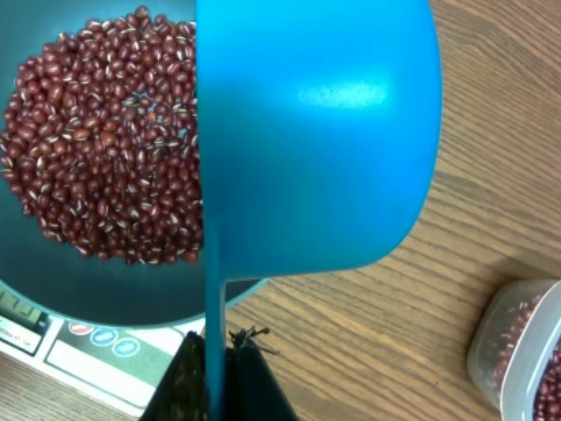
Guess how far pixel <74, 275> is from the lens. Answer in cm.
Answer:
~18.8cm
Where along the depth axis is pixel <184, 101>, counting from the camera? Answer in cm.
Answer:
~22.4cm
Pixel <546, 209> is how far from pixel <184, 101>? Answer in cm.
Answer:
~25.6cm
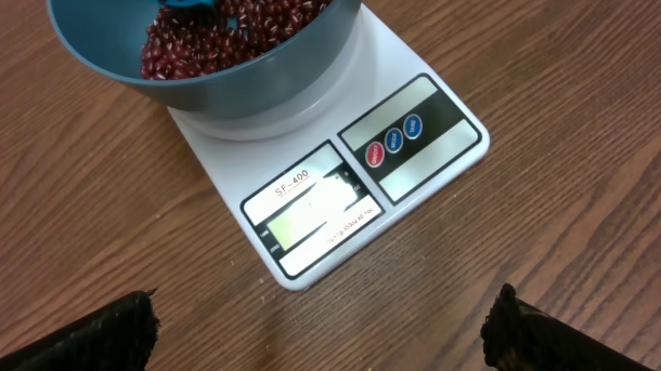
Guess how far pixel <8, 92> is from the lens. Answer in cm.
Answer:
~29.8cm
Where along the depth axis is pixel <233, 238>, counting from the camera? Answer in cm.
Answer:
~22.6cm
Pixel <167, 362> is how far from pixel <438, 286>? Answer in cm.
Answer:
~16.6cm
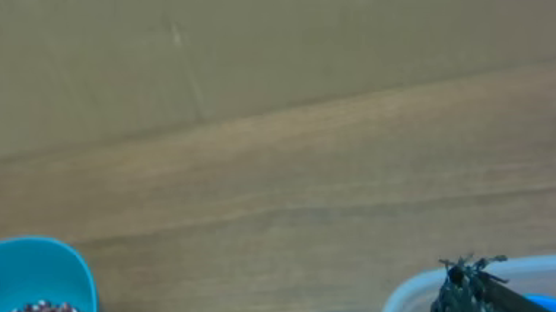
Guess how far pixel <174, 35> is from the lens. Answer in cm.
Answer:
~48.4cm
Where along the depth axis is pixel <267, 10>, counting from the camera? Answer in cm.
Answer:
~46.9cm
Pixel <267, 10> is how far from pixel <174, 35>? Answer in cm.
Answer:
~10.2cm
